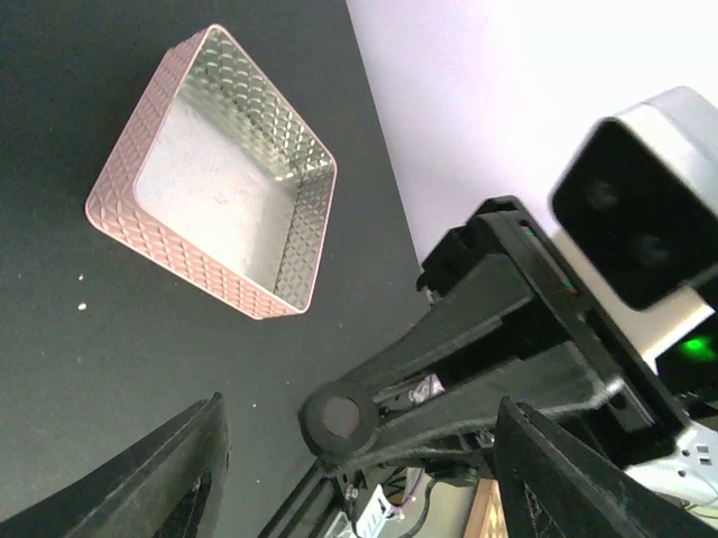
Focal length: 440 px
Prompt: Out of the surface at (395, 378) and the surface at (323, 220), which one is the farther away?
Response: The surface at (323, 220).

Prompt: Please determine how far apart the surface at (182, 399) and the surface at (395, 378) are.
Response: Around 23.8 cm, point to point.

Prompt: Distance from camera: which is greater, the surface at (325, 259) or the surface at (507, 443)?
Response: The surface at (325, 259) is the more distant one.

Prompt: Roughly how far is the surface at (522, 256) from the surface at (507, 443) in the actual scene?
Response: Roughly 7.9 cm in a straight line.

Prompt: Can you tell how far the surface at (516, 398) is from the camera?
Response: 12.4 cm, roughly.

Prompt: So how far away from us is the surface at (522, 256) in this picture?
Response: I'd estimate 14.9 cm.

Prompt: Length of the straight line joining the surface at (323, 220) and the surface at (516, 398)?
Response: Just about 31.6 cm.

